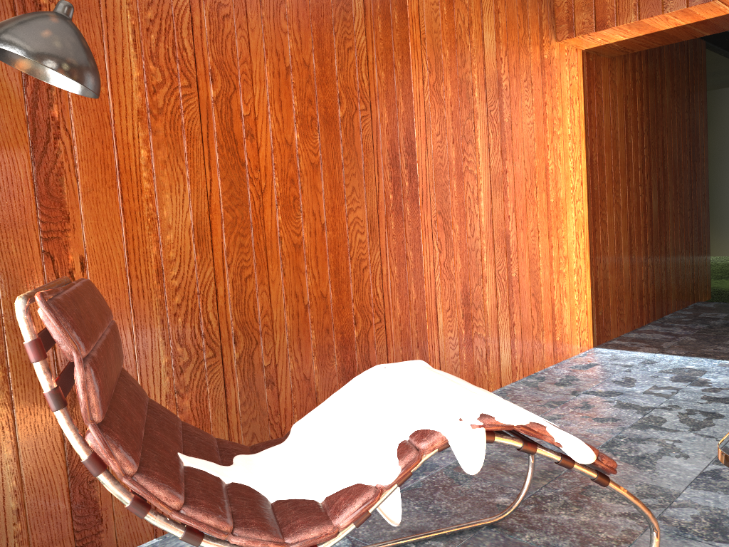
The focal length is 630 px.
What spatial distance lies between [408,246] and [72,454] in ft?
5.31

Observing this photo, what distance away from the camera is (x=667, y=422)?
8.97ft

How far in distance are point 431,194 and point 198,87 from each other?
1.26 metres

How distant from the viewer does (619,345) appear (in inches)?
167

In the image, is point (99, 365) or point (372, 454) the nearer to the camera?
point (99, 365)

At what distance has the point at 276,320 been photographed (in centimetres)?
235

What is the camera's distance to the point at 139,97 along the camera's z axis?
1959 mm

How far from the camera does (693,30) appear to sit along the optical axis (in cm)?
379

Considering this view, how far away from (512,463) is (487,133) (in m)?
1.72

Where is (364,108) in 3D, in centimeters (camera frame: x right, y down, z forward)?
(0, -70, 266)

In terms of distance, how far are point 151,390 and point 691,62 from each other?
550cm

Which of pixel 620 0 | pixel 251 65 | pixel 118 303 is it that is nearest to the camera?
pixel 118 303

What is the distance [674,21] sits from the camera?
3541 mm

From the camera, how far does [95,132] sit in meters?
1.86

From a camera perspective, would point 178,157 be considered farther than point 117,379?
Yes

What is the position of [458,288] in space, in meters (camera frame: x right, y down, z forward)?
(0.47, 0.08, 3.15)

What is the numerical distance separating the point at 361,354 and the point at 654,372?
186 cm

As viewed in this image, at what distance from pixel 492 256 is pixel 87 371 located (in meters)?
2.58

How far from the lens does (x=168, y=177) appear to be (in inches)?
79.9

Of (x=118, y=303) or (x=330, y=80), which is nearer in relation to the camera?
(x=118, y=303)

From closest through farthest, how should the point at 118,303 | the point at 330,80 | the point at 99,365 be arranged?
the point at 99,365 → the point at 118,303 → the point at 330,80

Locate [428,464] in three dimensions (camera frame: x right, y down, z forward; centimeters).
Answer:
(25, 74, 246)

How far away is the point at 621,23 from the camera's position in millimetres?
3550
